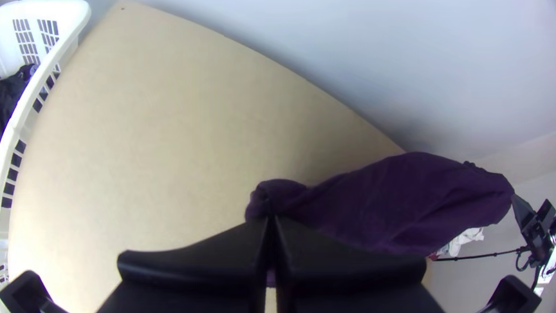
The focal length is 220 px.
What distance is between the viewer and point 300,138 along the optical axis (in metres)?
0.399

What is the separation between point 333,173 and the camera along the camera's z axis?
42.7 centimetres

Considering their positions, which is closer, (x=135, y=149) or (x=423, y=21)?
(x=135, y=149)

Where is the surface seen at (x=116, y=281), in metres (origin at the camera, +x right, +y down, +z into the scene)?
(-0.187, 0.144, 0.176)

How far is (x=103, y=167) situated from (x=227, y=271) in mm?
259

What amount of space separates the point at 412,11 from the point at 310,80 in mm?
341

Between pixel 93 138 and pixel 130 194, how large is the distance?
0.088 meters

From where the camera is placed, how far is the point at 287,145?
1.234ft

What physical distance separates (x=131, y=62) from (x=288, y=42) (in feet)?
1.187

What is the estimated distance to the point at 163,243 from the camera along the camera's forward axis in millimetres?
225

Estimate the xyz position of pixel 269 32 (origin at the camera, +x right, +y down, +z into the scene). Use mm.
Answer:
(-17, -291, 463)

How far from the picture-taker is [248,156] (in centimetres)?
32.7

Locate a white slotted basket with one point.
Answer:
[17, 117]

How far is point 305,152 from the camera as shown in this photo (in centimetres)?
39.8

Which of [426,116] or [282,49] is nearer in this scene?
[282,49]

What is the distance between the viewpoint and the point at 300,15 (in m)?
0.411

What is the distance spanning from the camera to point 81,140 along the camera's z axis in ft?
0.629

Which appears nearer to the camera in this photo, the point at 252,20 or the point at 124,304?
the point at 124,304
